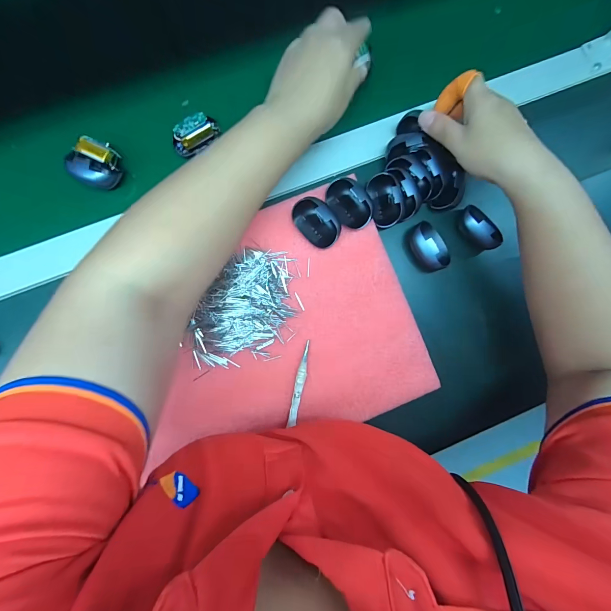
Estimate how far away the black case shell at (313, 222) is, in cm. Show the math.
Edges: (298, 200), (334, 243)
Actual span ~ 6.0 cm
Apparent span = sqrt((334 - 298)**2 + (243 - 200)**2) = 56 px
Focal length ~ 310 px
Depth = focal length * actual span / apparent span = 310 * 6.0 / 56 = 33.2 cm
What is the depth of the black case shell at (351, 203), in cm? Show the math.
Edges: (334, 181), (365, 225)
Actual span ~ 6.0 cm
Apparent span = sqrt((365 - 334)**2 + (225 - 181)**2) = 54 px
Depth = focal length * actual span / apparent span = 310 * 6.0 / 54 = 34.4 cm
